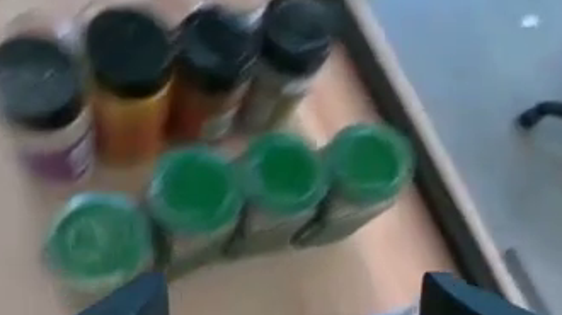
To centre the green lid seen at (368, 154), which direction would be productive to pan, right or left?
right
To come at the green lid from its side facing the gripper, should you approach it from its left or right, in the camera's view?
left
